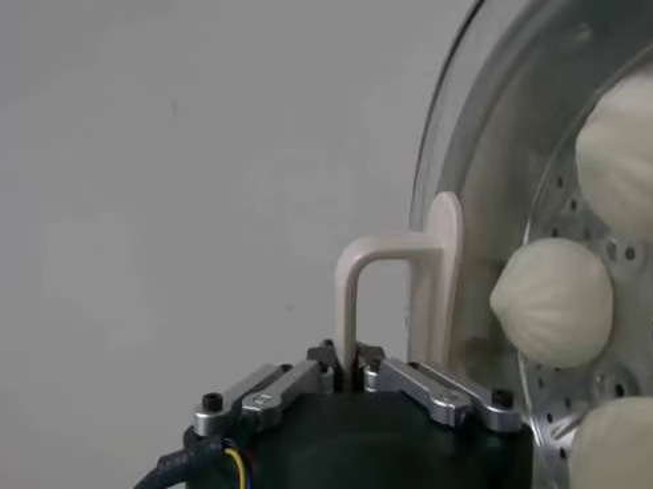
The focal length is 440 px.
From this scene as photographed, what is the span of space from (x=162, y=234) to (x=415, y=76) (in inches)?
13.68

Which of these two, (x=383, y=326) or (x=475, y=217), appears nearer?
(x=475, y=217)

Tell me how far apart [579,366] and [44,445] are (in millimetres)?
589

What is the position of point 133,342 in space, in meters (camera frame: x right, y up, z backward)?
(-0.231, -0.117, -0.516)

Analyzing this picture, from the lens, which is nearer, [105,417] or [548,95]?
[548,95]

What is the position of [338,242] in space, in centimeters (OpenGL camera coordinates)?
(1.4, 0.2, -52.7)

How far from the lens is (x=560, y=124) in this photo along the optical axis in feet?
0.892

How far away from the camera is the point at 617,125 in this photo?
18.2 centimetres

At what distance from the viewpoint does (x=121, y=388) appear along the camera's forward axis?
521 mm

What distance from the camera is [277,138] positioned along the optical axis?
505mm

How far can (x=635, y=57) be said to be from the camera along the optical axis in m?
0.223

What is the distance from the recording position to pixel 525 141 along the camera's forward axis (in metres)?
0.283

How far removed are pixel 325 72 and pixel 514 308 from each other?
1.162ft

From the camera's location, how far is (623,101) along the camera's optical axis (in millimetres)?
182

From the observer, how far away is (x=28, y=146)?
48.2cm

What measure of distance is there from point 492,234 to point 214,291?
1.079ft

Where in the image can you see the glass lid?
(490, 79)

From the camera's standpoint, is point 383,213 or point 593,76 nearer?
point 593,76
